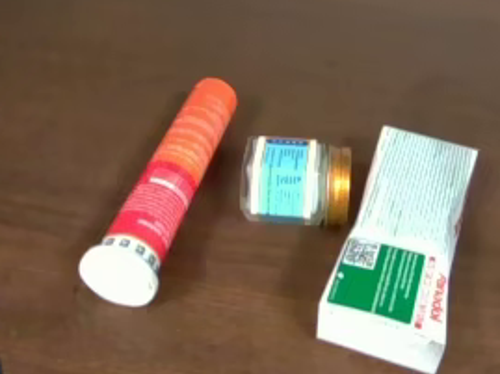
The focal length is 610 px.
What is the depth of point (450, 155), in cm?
31.2
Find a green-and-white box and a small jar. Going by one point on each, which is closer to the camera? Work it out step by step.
Green-and-white box: at (383, 302), depth ≈ 24.2 cm
Small jar: at (292, 166), depth ≈ 28.4 cm
Compare the depths: 24.2 < 28.4
Answer: green-and-white box
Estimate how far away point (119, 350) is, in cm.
25.1
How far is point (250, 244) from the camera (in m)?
0.297
